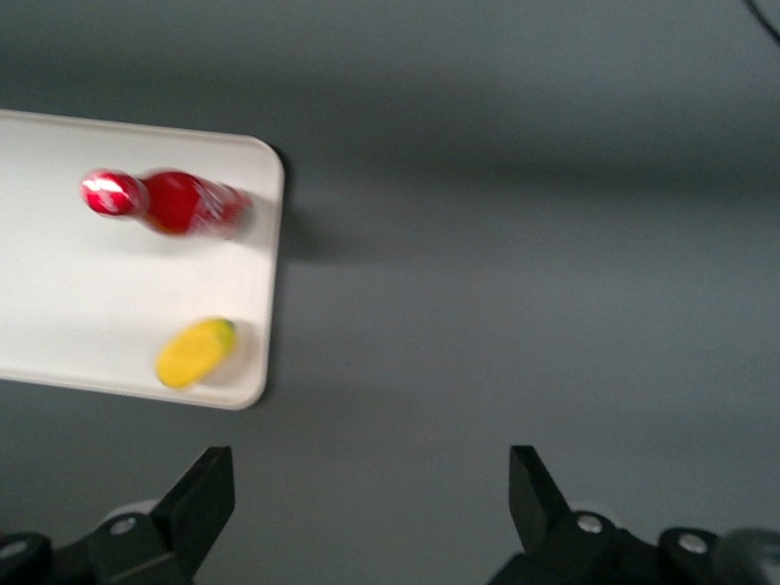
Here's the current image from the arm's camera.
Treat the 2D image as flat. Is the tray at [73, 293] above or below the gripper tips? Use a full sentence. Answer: The tray at [73, 293] appears above the gripper tips in the 2D image.
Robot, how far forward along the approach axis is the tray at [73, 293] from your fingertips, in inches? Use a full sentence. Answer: In the pointing direction, the distance still to close between the jaws and the tray at [73, 293] is 12.5 in.
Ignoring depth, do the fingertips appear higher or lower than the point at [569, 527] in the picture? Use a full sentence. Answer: In the picture, the fingertips appear higher than the point at [569, 527].
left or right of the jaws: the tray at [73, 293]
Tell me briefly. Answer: Measured against the claw, the tray at [73, 293] lies left.
